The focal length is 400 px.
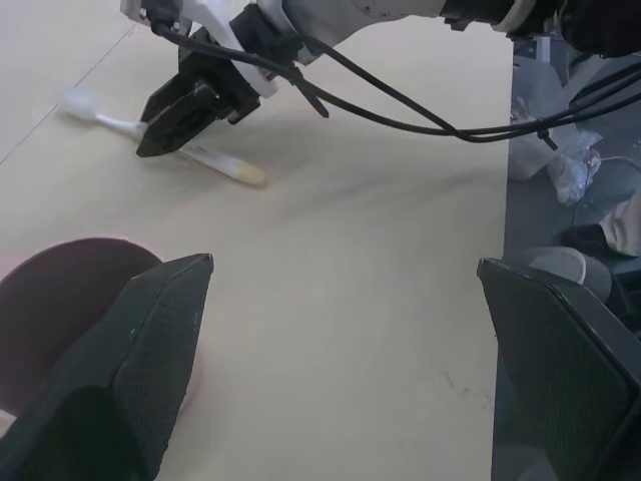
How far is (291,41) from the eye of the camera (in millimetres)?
280

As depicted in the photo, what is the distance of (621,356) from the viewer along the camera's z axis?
60 mm

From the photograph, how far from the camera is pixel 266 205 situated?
1.042 feet

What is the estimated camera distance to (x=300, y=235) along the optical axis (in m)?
0.31

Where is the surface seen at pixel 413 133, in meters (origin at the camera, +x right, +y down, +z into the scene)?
(0.086, -0.100, 0.364)

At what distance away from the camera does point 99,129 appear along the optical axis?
34.0 cm

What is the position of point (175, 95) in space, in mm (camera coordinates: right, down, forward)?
(-110, -111, 297)

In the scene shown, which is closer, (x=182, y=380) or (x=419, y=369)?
(x=182, y=380)

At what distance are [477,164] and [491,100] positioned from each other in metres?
0.09

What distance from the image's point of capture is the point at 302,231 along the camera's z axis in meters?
0.31

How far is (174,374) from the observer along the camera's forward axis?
0.246 feet

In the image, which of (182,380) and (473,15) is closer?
(182,380)

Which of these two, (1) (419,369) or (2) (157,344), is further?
(1) (419,369)

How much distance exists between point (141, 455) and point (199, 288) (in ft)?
0.12

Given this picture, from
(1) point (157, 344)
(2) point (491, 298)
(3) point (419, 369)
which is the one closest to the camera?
(1) point (157, 344)

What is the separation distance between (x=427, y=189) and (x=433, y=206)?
1.7cm

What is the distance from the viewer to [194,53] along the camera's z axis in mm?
274

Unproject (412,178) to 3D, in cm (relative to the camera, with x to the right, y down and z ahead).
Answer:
(7.9, -5.5, 34.3)

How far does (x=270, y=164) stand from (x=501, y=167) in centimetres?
20.9

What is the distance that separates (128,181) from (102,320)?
283 mm

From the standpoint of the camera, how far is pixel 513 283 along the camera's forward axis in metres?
0.09

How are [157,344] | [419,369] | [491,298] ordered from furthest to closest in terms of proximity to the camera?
[419,369] → [491,298] → [157,344]

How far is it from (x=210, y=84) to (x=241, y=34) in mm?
41
